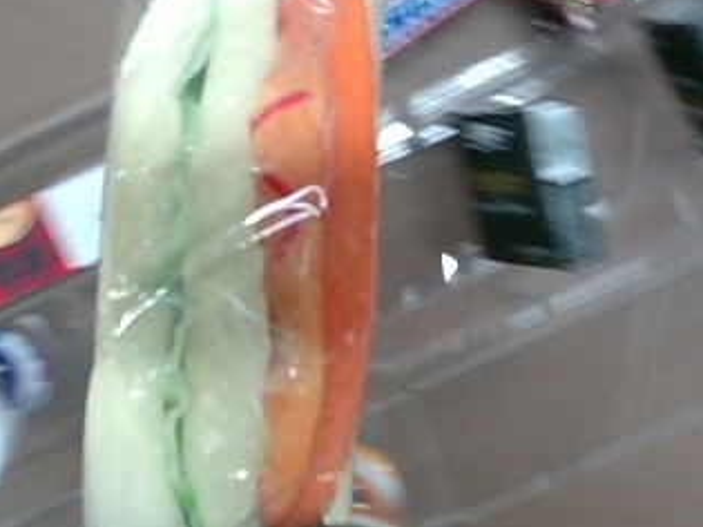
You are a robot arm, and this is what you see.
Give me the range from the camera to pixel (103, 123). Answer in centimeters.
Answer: 48.6 centimeters
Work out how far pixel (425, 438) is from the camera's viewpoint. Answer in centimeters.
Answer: 54.1 centimeters
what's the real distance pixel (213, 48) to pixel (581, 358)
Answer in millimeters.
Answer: 454 millimeters
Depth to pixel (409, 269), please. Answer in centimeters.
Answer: 51.6 centimeters
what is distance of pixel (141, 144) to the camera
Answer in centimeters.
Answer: 11.4 centimeters
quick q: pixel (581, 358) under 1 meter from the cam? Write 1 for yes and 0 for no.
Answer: 1
